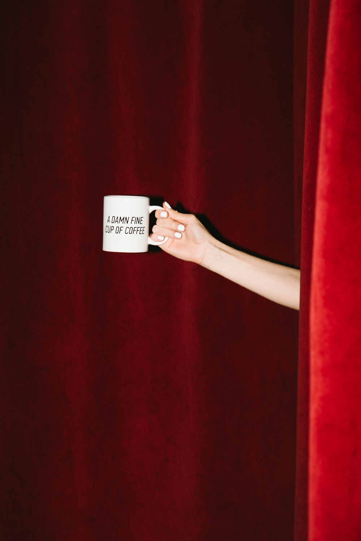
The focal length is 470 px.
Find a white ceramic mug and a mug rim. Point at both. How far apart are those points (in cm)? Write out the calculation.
White ceramic mug: at (127, 223), depth ≈ 84.5 cm
Mug rim: at (129, 196), depth ≈ 83.3 cm
Offset in the image plane ≈ 4.6 cm
Depth offset = 84.5 − 83.3 = 1.2 cm
Distance = √(offset in the image plane² + depth offset²) = √(4.6² + 1.2²) = 4.8 cm
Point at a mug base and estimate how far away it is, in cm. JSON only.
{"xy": [126, 251], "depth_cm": 85.3}
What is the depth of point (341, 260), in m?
0.573
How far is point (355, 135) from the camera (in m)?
0.562
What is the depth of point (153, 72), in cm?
102.8
